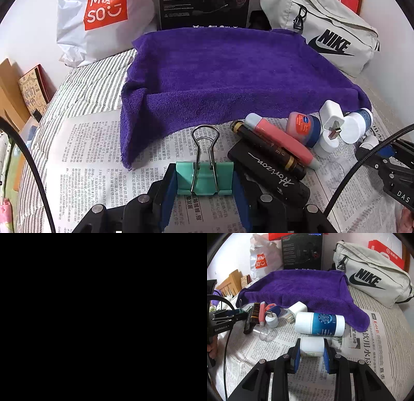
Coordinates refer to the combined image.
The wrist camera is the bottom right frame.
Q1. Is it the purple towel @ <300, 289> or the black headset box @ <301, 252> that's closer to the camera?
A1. purple towel

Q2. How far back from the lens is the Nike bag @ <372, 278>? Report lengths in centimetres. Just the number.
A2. 18.2

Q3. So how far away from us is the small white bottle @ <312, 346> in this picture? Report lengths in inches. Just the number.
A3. 3.8

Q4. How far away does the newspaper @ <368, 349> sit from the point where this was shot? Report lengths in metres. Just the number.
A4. 0.112

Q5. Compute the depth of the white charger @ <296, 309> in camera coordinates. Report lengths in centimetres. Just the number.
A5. 14.2

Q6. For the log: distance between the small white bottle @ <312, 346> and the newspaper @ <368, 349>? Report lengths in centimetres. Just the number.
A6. 10.6

